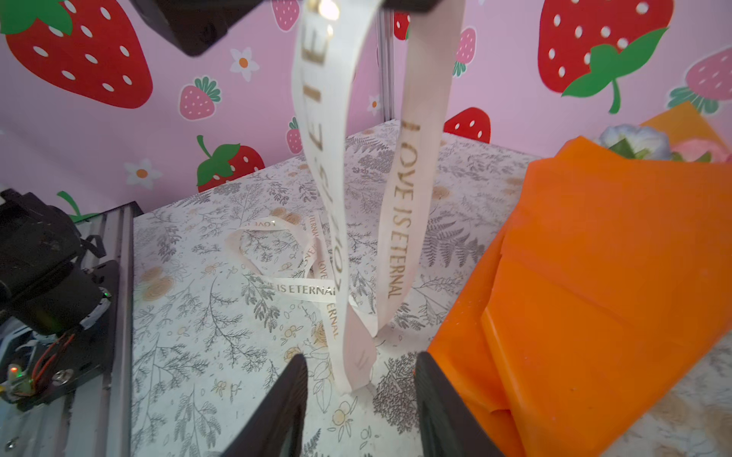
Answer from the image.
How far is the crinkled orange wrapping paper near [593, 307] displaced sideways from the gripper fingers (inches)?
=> right: 8.2 in
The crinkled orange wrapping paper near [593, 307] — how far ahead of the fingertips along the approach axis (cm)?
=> 10.7 cm
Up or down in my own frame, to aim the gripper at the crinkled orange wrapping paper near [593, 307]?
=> down
